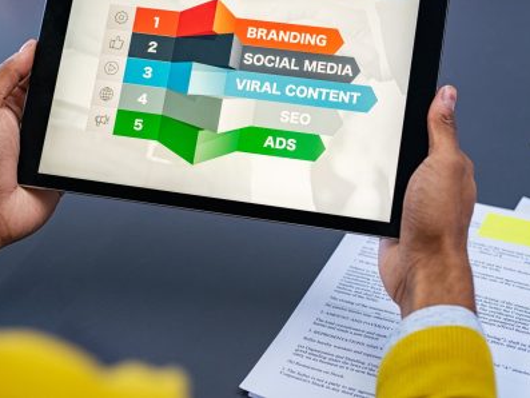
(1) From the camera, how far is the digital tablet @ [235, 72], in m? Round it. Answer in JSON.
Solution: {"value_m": 1.15}
